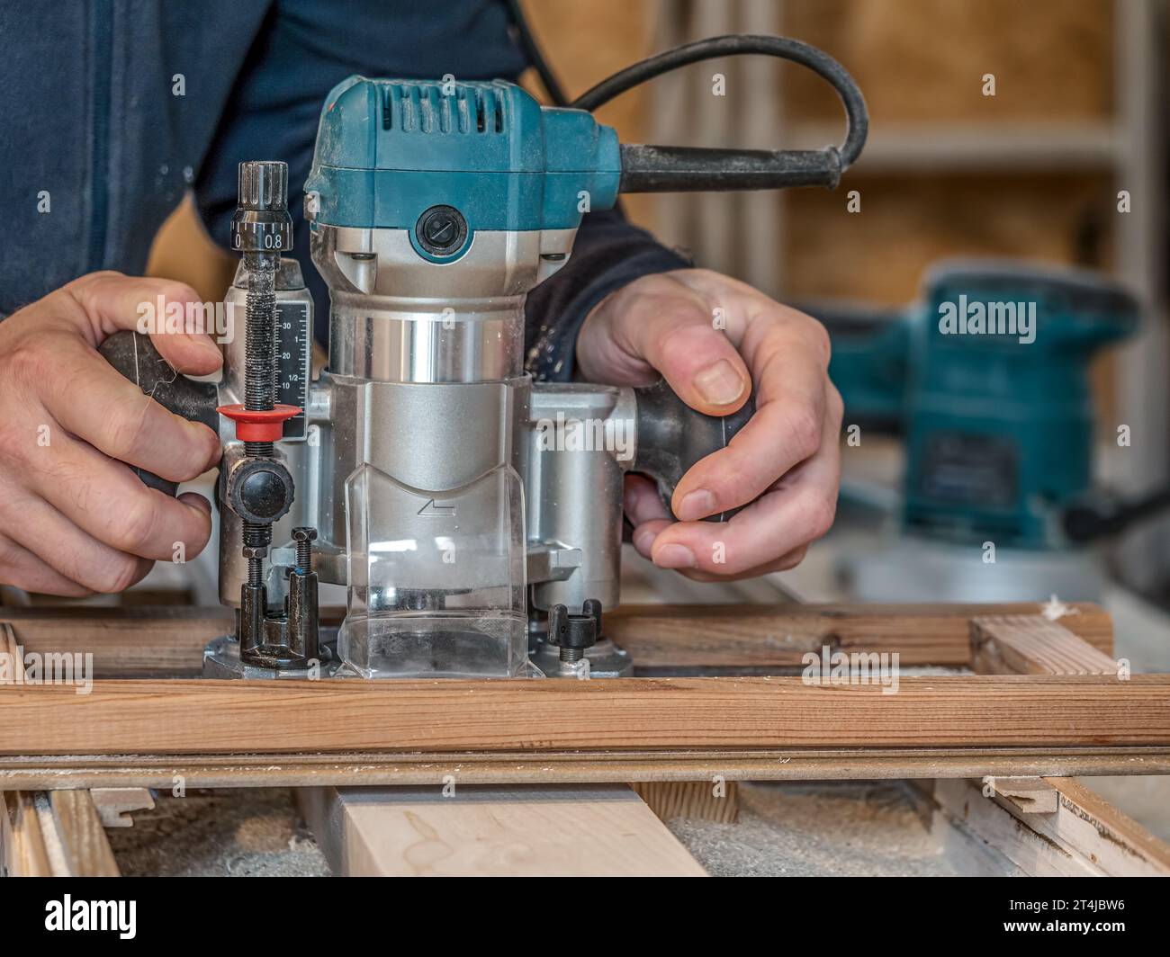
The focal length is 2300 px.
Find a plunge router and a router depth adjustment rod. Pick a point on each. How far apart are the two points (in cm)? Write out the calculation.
Plunge router: pixel (445, 381), depth ≈ 84.6 cm
Router depth adjustment rod: pixel (261, 435), depth ≈ 82.8 cm
Difference in the image plane ≈ 6.8 cm
Depth difference = 84.6 - 82.8 = 1.8 cm
Distance = sqrt(difference in the image plane^2 + depth difference^2) = sqrt(6.8^2 + 1.8^2) = 7.0 cm
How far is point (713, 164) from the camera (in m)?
0.911
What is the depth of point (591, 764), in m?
0.793
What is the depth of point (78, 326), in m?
0.859
